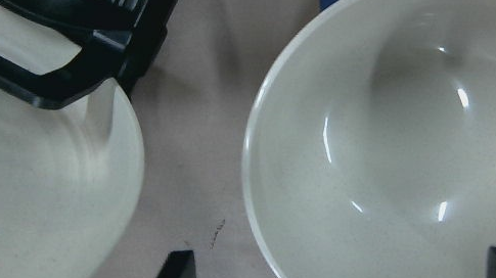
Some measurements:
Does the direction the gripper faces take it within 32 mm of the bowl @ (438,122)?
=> no
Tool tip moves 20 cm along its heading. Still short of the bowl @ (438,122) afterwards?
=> no
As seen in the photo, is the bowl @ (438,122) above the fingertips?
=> yes
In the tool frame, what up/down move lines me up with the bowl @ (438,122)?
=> 30 mm up
